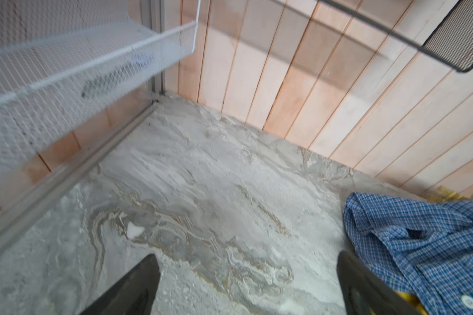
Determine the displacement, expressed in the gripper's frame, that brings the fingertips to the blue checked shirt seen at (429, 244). right 0.276 m, down 0.142 m, forward 0.123 m
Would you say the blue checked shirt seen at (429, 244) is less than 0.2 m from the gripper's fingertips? no
